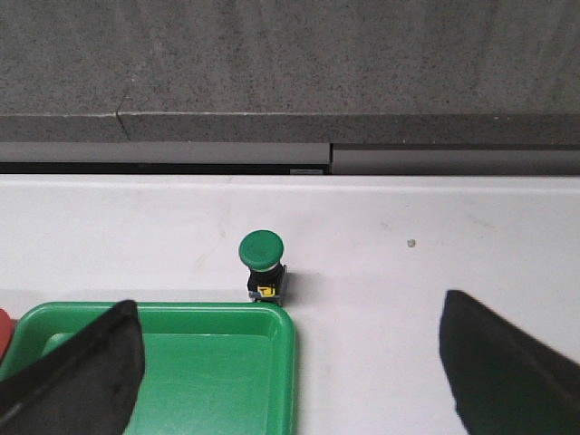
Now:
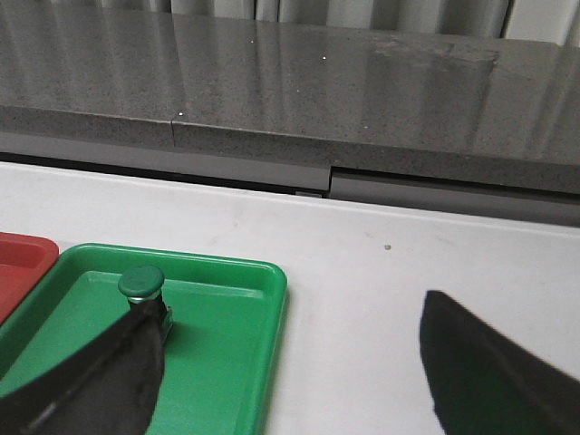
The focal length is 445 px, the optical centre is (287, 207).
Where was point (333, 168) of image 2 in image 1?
[333, 144]
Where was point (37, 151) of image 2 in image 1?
out of view
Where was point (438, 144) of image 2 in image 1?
[468, 100]
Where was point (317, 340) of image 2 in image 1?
[339, 402]
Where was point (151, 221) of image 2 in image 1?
[121, 243]
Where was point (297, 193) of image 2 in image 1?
[293, 172]
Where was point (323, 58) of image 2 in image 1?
out of view
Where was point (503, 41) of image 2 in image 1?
out of view
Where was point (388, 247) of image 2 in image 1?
[412, 244]
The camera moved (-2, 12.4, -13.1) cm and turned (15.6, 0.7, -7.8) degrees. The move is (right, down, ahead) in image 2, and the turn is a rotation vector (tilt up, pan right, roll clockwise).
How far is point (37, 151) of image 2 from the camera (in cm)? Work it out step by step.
In image 1: out of view, so can't triangulate
Depth by eye: about 69.3 cm
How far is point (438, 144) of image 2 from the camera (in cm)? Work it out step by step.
In image 1: (468, 100)
Lens distortion: small
Corrected for the turn = (468, 100) rotated by (-15.6, -0.7, 7.8) degrees = (463, 247)
Parallax in y = 247 - 144 = 103 px
Pixels from centre = 247 - 207 = 40 px
Depth = (focal length * move down - pixels from centre * move ahead) / parallax = (445 * 12.4 - 40 * (-13.1)) / 103 = (5518 - (-524)) / 103 = 6042 / 103 = 58.7 cm
